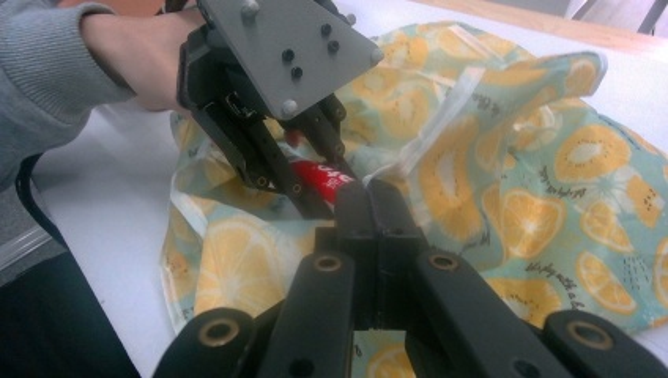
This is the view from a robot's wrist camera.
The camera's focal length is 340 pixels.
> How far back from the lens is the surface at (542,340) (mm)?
~56 mm
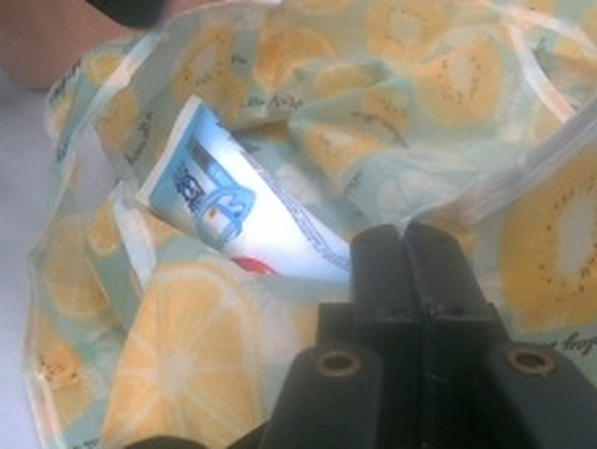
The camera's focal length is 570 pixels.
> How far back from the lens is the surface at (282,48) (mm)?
~276 mm
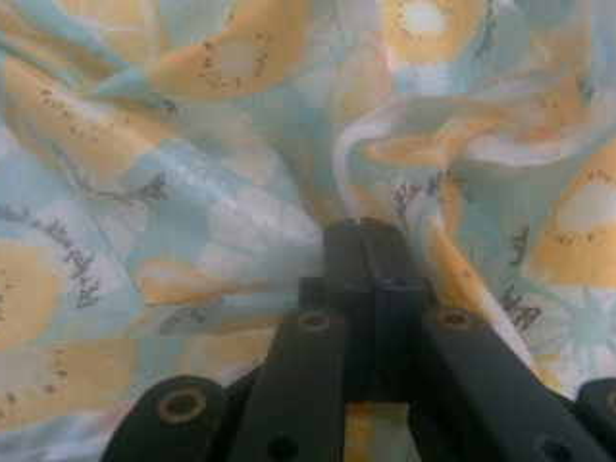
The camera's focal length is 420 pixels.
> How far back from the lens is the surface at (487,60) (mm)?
~155 mm
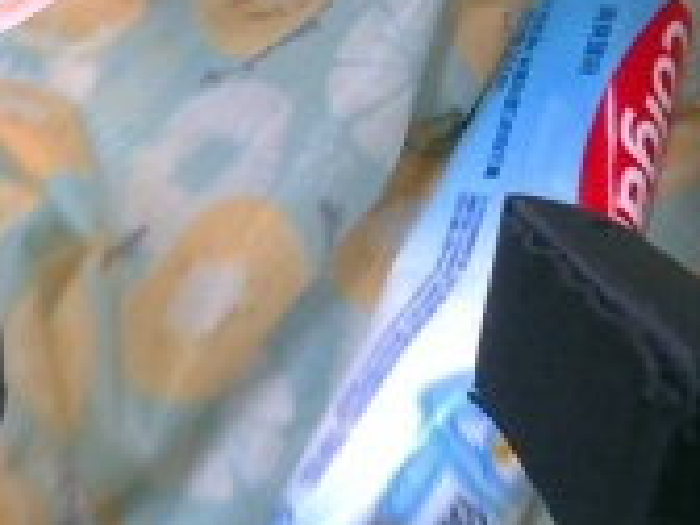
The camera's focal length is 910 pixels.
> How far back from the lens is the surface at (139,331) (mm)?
~193 mm
